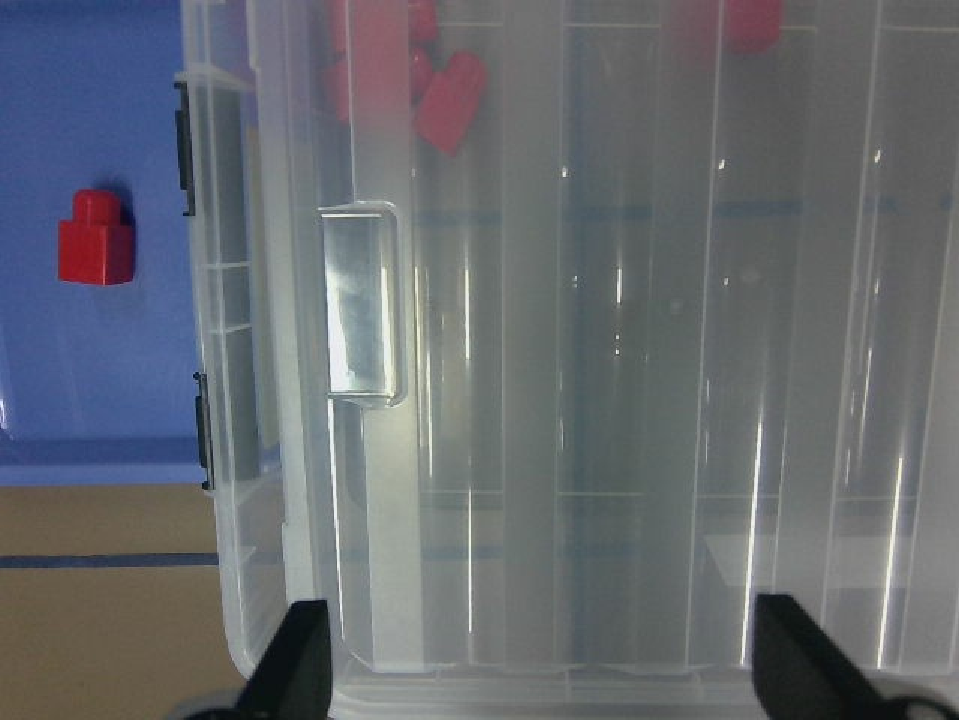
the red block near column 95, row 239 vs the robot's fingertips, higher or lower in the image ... Higher.
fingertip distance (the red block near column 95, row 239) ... 39 centimeters.
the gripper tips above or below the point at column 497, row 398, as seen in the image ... Below.
